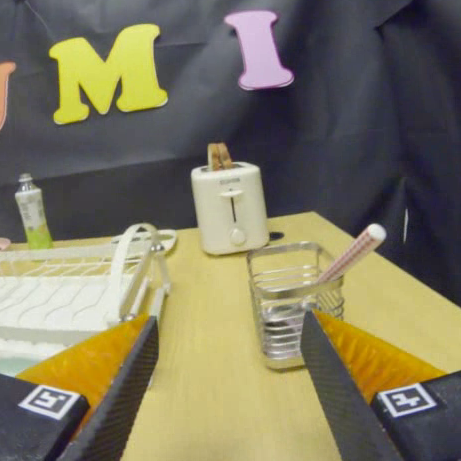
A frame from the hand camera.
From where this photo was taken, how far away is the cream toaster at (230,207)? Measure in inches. 21.3 inches
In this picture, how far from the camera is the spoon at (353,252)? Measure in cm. 18.9 centimetres
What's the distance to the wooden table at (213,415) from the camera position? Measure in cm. 17.7 centimetres
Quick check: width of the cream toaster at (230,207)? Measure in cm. 12.0 centimetres
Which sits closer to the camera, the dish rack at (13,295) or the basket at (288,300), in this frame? The basket
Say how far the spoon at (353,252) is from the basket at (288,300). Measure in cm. 6.6 centimetres
